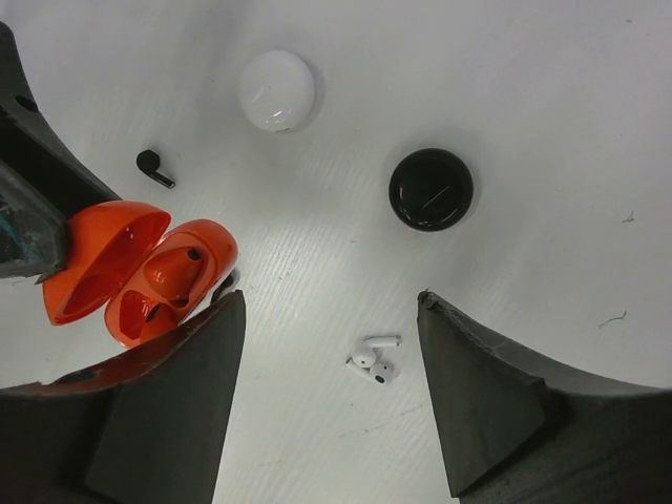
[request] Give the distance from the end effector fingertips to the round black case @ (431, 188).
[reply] The round black case @ (431, 188) is 11.6cm away.
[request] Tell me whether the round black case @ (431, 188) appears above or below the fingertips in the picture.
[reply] The round black case @ (431, 188) appears above the fingertips in the picture.
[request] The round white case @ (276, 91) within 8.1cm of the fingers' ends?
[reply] Nope
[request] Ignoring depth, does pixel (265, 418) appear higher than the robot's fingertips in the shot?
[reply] Nope.
